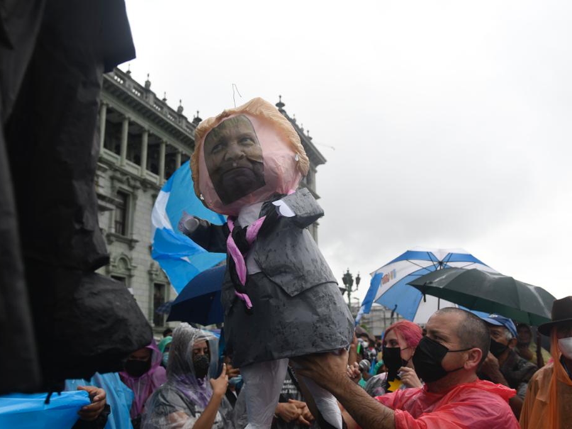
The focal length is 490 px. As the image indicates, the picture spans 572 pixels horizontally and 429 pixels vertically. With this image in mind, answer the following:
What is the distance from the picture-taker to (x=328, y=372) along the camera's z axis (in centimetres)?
207

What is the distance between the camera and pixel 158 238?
5.47 m

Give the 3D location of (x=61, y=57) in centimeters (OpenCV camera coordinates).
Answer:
(-47, -33, 104)

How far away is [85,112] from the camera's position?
1.04m

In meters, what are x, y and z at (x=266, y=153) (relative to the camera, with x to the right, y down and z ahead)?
(-0.10, -0.31, 2.51)

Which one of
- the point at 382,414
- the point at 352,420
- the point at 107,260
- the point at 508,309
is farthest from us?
the point at 508,309

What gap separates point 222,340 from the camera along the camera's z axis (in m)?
4.15

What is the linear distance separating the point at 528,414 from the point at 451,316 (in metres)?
1.38

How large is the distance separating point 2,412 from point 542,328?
354cm

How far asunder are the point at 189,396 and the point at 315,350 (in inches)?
84.0

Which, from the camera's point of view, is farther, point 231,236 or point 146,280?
point 146,280

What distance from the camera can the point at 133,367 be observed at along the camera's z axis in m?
4.75

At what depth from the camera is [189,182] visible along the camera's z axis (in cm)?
581

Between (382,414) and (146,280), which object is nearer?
(382,414)

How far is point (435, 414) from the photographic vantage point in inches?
98.1

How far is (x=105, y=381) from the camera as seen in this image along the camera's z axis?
12.6 ft

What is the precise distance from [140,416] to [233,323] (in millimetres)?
2992

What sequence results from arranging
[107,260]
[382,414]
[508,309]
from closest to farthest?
[107,260], [382,414], [508,309]

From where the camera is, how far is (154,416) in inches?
140

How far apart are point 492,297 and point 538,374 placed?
0.96 meters

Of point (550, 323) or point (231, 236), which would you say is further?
point (550, 323)

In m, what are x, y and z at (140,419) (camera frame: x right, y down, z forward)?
(-1.34, 1.89, 4.58)

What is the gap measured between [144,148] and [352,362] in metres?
23.2
